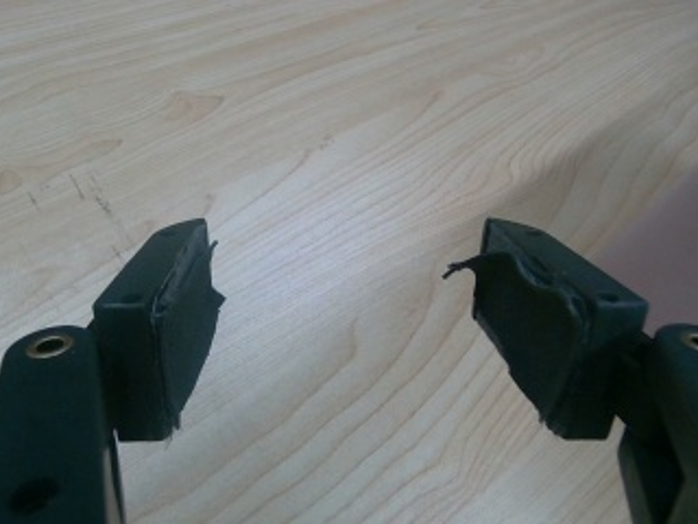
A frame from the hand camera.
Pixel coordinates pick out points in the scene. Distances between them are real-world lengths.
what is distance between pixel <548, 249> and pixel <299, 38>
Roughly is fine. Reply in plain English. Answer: The estimated distance from pixel <299, 38> to pixel <548, 249> is 290 mm.
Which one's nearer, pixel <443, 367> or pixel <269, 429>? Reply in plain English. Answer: In the depth comparison of pixel <443, 367> and pixel <269, 429>, the closer one is pixel <269, 429>.
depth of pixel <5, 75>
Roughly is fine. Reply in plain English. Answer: The z-distance from the camera to pixel <5, 75> is 253 mm.
